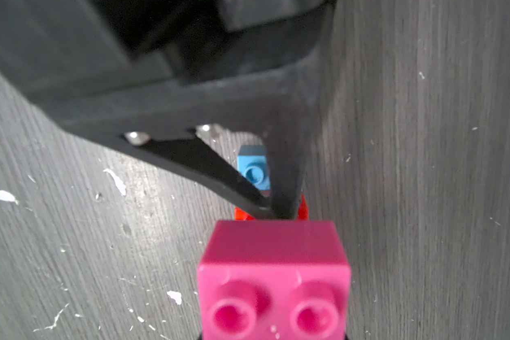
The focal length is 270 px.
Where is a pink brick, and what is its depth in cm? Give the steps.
Pixel: (274, 273)
Endpoints: (201, 311), (346, 311)
Apparent span = 346 - 201 = 145 px
Real span ~ 3.2 cm
Distance from the camera = focal length * real span / apparent span = 270 * 3.2 / 145 = 6.0 cm
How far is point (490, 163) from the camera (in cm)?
15.3
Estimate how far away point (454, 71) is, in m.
0.14
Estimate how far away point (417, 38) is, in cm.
13.3
